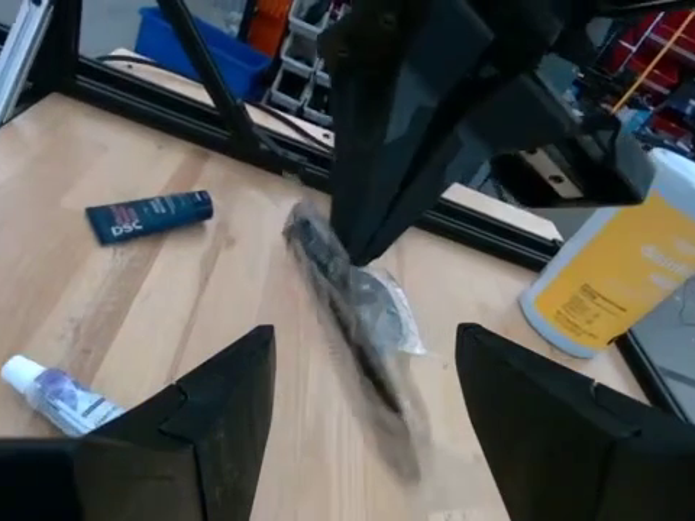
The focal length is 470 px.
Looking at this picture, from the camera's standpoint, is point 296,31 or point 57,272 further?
point 296,31

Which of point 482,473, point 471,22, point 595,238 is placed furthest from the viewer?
point 595,238

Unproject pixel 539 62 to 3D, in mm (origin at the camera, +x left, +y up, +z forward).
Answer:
(-59, 61, 147)

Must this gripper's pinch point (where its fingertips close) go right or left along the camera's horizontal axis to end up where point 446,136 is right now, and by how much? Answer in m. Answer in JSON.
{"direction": "right", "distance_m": 0.027}

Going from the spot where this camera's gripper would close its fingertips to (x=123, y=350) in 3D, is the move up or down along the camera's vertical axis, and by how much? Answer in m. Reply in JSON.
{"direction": "down", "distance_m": 0.042}

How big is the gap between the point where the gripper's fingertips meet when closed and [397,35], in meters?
0.090

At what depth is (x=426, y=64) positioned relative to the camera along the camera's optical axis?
13.3 centimetres

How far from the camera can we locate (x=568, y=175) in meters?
0.187

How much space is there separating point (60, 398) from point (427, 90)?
245 mm

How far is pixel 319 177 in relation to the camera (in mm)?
567

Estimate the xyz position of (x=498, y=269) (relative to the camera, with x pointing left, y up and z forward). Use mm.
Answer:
(-194, -12, 619)

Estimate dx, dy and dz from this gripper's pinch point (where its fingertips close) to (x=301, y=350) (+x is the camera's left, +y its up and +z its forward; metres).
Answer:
(0.041, -0.053, 0.264)

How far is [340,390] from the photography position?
0.362 metres

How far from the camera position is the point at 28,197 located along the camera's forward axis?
368 mm

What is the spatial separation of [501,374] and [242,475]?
48 mm

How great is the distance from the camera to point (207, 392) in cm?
6.9

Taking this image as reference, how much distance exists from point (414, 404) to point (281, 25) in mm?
2349

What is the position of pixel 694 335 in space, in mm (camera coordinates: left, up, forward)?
(-2045, -442, 2873)

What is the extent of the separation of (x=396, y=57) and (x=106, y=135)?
435 millimetres

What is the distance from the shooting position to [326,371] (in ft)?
1.211

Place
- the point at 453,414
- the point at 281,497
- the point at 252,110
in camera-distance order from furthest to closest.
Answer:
the point at 252,110 > the point at 453,414 > the point at 281,497

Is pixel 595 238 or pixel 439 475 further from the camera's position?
pixel 595 238

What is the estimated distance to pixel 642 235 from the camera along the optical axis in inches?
17.95

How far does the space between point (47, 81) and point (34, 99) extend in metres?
0.027

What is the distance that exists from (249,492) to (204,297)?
0.306 m

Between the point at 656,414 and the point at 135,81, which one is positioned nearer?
the point at 656,414

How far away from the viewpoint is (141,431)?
57 mm
